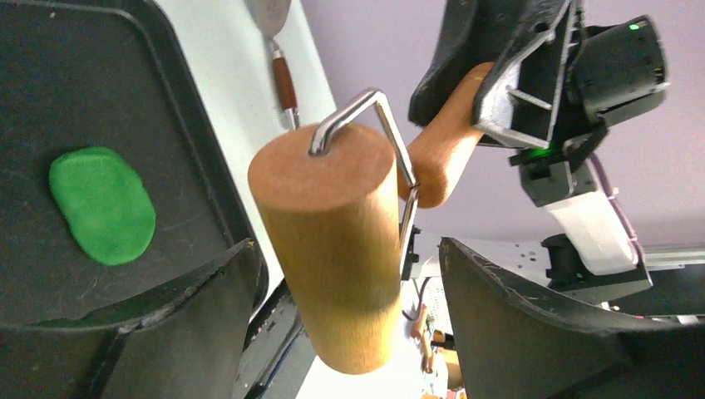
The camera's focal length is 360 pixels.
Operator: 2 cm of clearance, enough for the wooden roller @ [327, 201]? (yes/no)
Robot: No.
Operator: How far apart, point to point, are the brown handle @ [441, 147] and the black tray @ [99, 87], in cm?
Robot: Best guess: 31 cm.
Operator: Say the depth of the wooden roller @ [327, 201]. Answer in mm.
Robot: Maybe 84 mm.
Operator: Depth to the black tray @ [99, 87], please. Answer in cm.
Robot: Maybe 30 cm.
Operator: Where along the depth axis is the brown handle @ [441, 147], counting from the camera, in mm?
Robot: 158 mm from the camera.
